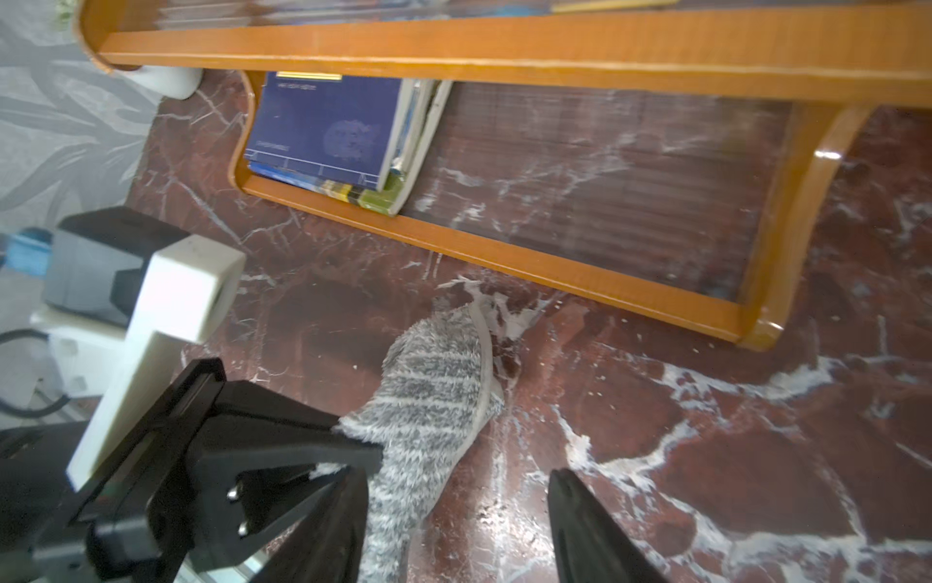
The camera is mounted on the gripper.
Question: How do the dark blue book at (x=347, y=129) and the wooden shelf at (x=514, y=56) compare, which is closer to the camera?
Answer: wooden shelf

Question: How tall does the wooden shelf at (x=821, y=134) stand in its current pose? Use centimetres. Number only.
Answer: 5.6

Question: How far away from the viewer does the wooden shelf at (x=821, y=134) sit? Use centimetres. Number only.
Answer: 16.8

